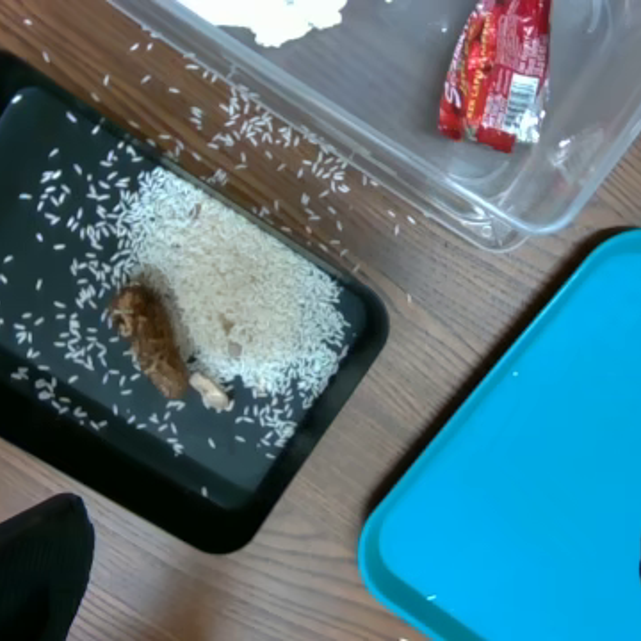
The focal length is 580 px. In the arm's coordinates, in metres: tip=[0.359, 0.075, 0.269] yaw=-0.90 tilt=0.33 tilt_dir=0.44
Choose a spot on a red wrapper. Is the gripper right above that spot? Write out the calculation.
Red wrapper: at (497, 72)
Where the gripper would land: (337, 319)
Error right in the picture ≈ 0.088 m
Error up in the picture ≈ 0.143 m
Picture right, in the arm's axes = (cos(yaw), sin(yaw)) = (cos(-0.90), sin(-0.90)) = (0.622, -0.783)
Picture up, in the arm's axes = (-sin(yaw), cos(yaw)) = (0.783, 0.622)
Move = error right × picture right + error up × picture up = 0.088 × (0.622, -0.783) + 0.143 × (0.783, 0.622) = (0.167, 0.020) m
Target = tip + move = (0.359, 0.075) + (0.167, 0.020) = (0.526, 0.095) m
Distance to move = √(0.167² + 0.020²) = 0.168 m
Lined up (within 0.02 m)? 0.168 ≥ 0.02, so no
